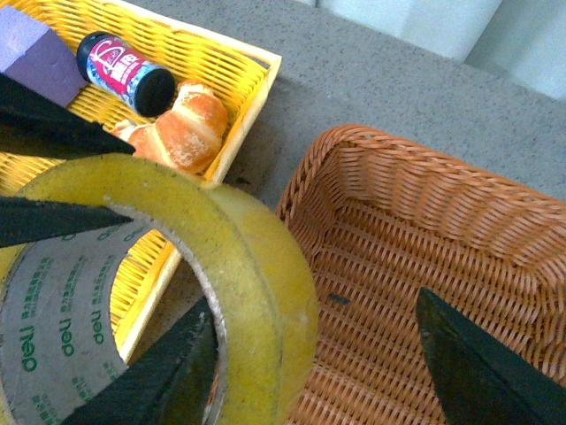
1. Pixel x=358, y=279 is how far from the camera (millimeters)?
274 millimeters
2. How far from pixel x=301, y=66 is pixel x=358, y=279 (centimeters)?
22.1 centimeters
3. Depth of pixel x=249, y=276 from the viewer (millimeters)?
87 millimeters
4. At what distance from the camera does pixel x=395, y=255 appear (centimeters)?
28.0 centimeters
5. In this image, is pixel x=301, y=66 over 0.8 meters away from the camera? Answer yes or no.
no
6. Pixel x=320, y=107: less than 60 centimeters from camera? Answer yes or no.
yes
